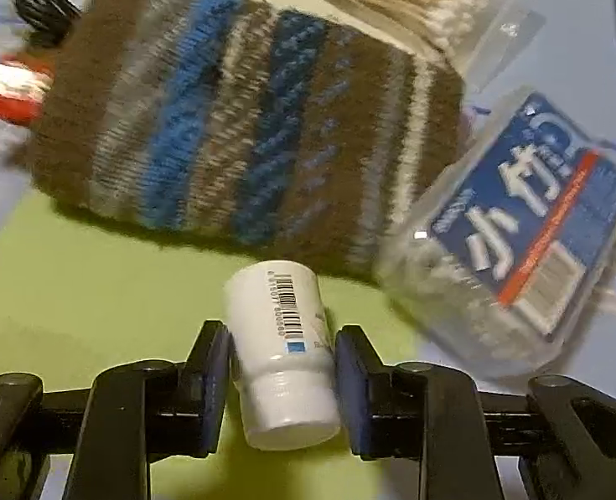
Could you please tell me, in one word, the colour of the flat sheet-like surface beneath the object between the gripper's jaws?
Green

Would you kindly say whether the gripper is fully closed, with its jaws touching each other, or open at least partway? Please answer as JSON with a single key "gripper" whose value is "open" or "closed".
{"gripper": "open"}

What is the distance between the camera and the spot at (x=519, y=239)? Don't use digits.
Seventeen centimetres.

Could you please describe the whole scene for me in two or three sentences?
A black two-jawed gripper is positioned around a small white bottle with a barcode, above a flat green surface. Behind it lies a striped knitted item in brown, blue, grey and cream, with a clear plastic package bearing a blue label to the right. Part of a bundle of cotton swabs shows at the top, and a red item and a black cable are partly visible at the upper left.

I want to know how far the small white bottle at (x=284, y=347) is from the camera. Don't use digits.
Thirteen centimetres.

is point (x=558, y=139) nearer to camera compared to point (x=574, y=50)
Yes.

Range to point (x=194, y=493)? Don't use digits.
Sixteen centimetres.

